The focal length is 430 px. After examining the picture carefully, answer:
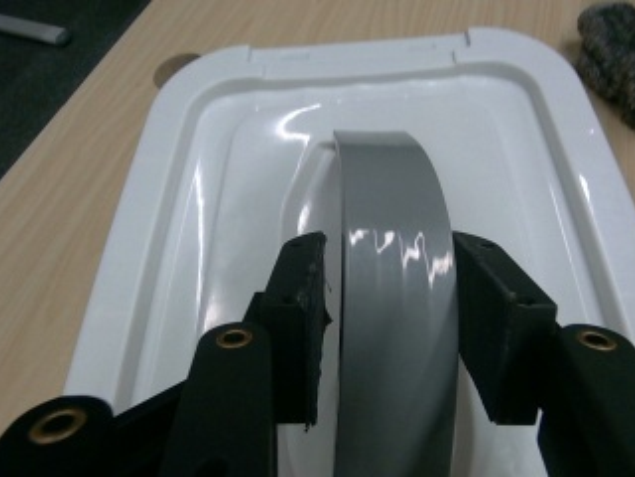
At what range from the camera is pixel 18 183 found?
1.164 feet

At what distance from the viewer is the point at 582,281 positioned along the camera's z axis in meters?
0.155

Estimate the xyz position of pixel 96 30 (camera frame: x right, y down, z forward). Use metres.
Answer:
(-0.794, -0.749, 1.607)

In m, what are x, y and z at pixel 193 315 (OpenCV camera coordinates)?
(-0.050, 0.031, 0.178)

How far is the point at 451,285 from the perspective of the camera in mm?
89

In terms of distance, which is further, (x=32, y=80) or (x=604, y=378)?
(x=32, y=80)

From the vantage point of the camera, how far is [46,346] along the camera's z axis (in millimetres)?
282

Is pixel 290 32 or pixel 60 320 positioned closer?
pixel 60 320

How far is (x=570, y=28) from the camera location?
35.3 cm

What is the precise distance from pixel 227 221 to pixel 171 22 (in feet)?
1.071

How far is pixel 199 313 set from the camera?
17.8 cm

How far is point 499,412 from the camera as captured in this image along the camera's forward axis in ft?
0.251

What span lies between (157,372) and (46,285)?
18.7cm

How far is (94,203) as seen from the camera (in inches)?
13.13

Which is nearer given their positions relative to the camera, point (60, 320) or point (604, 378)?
point (604, 378)

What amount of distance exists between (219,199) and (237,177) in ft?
0.045

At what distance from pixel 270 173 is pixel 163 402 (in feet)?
0.485
